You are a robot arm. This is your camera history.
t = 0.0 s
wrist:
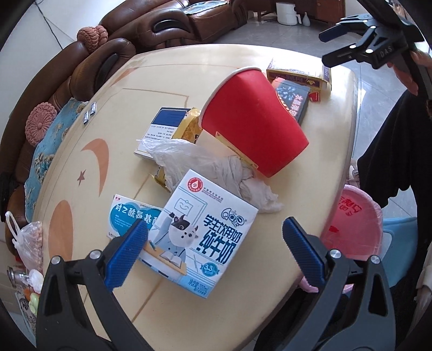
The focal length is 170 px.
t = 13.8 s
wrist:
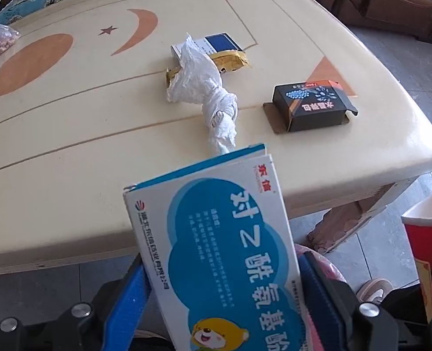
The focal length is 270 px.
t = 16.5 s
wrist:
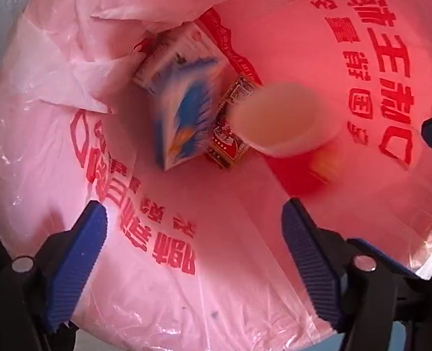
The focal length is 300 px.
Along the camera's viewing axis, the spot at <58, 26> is 0.081 meters out.
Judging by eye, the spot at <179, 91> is 0.271 meters from the camera.
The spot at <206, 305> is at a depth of 0.195 meters.
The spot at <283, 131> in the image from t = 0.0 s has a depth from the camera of 0.119 meters.
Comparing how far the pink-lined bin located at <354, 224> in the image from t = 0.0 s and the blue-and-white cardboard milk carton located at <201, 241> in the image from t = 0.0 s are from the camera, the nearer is the blue-and-white cardboard milk carton.
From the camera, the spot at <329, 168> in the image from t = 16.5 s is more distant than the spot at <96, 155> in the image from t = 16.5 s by 0.070 meters.
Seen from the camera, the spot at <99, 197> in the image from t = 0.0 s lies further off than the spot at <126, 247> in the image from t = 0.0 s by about 0.157 meters.
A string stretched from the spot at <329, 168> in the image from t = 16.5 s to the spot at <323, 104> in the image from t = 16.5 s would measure 0.059 meters.
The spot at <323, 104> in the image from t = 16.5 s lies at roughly 0.262 meters from the camera.
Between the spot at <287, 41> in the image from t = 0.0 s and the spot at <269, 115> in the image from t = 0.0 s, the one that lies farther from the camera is the spot at <287, 41> in the image from t = 0.0 s.
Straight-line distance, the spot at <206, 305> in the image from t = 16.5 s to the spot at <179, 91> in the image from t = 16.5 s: 0.187 meters.
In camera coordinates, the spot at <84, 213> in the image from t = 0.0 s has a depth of 0.234 meters.
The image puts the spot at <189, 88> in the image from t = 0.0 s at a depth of 0.275 meters.
